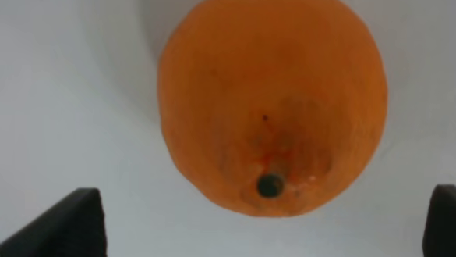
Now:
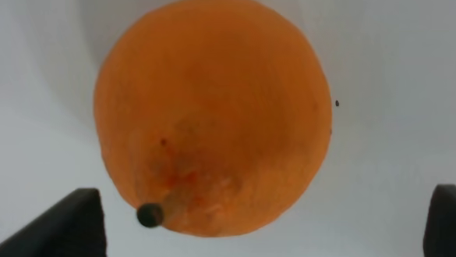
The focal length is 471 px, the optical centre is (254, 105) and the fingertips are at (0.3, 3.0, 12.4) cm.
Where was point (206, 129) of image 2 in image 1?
[304, 107]
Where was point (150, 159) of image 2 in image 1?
[250, 134]
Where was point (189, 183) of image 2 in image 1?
[286, 159]
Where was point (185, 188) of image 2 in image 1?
[285, 164]
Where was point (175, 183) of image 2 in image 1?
[271, 158]
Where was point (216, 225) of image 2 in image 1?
[298, 203]
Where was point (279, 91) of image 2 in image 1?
[360, 78]
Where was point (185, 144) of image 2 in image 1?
[285, 120]
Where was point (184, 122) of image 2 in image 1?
[287, 99]
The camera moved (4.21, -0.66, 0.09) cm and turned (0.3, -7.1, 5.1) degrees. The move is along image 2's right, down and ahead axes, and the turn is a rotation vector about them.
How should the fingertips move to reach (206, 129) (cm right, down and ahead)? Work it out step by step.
Match in image 1: (304, 107)
Lens distortion: small
Corrected for the turn = (304, 107) rotated by (-0.3, 7.1, -5.1) degrees = (364, 102)
Parallax in x = 364 - 206 = 158 px
Pixels from centre = 364 - 254 = 110 px
Depth = (focal length * move right - pixels from centre * move ahead) / parallax = (471 * 4.21 - 110 * 0.09) / 158 = (1982.91 - 9.9) / 158 = 1973.01 / 158 = 12.5 cm
Right of the camera = (x - centre x) * depth / focal length = (206 - 254) * 12.5 / 471 = -1.3 cm
Down from the camera = (y - centre y) * depth / focal length = (129 - 105) * 12.5 / 471 = 0.6 cm
Offset = (right, down, depth) - fingertips = (-1.3, 0.6, 12.5) - (0.3, 3.0, 12.4) = (-1.6, -2.4, 0.1) cm
Is that point where the fingertips would close? no
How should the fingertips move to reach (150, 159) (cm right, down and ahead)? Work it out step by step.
Match in image 1: (250, 134)
Lens distortion: small
Corrected for the turn = (250, 134) rotated by (-0.3, 7.1, -5.1) degrees = (311, 134)
Parallax in x = 311 - 150 = 161 px
Pixels from centre = 311 - 254 = 57 px
Depth = (focal length * move right - pixels from centre * move ahead) / parallax = (471 * 4.21 - 57 * 0.09) / 161 = (1982.91 - 5.13) / 161 = 1977.78 / 161 = 12.3 cm
Right of the camera = (x - centre x) * depth / focal length = (150 - 254) * 12.3 / 471 = -2.7 cm
Down from the camera = (y - centre y) * depth / focal length = (159 - 105) * 12.3 / 471 = 1.4 cm
Offset = (right, down, depth) - fingertips = (-2.7, 1.4, 12.3) - (0.3, 3.0, 12.4) = (-3.0, -1.6, -0.1) cm
Is that point where the fingertips would close? maybe
